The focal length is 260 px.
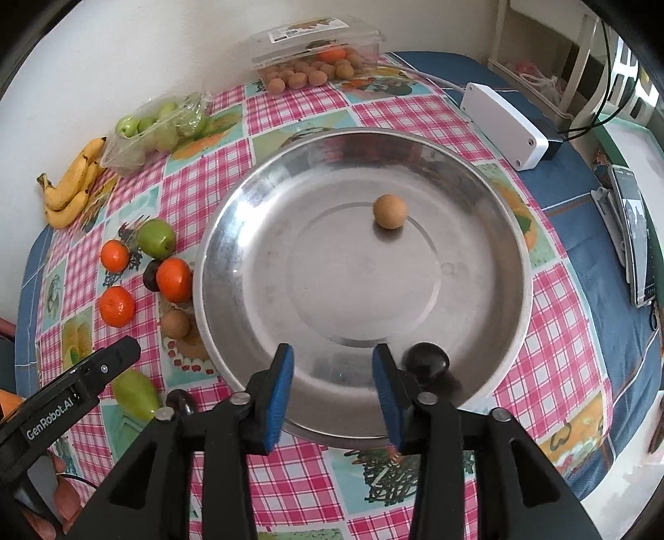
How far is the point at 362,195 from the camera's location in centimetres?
20.5

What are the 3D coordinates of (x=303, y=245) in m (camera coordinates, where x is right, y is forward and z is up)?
(-0.021, 0.198, 0.031)

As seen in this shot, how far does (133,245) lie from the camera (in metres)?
0.231

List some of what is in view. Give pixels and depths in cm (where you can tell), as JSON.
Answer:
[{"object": "dark cherry", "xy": [428, 362], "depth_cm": 14.0}, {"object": "steel bowl", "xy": [477, 233], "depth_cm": 17.2}, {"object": "phone", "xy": [633, 233]}, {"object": "tan longan", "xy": [389, 212], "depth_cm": 17.5}, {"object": "white box", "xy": [504, 125], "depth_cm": 18.3}]

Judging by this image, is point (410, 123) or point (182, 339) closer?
point (182, 339)

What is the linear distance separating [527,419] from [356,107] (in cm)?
35.1

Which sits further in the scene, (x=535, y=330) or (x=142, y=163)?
(x=142, y=163)

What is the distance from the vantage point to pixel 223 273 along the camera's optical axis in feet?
0.591

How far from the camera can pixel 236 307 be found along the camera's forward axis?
179 millimetres

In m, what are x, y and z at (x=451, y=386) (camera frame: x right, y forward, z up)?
(0.075, 0.136, -0.062)

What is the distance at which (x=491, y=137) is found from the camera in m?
0.211

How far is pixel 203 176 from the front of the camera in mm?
244

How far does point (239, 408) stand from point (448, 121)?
0.325 m

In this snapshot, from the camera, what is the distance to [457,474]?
0.041 m

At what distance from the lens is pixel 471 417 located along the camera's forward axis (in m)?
0.066

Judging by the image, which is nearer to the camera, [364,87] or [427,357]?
[427,357]

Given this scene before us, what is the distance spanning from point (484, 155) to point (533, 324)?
17.9 cm

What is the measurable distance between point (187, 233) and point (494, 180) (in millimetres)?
309
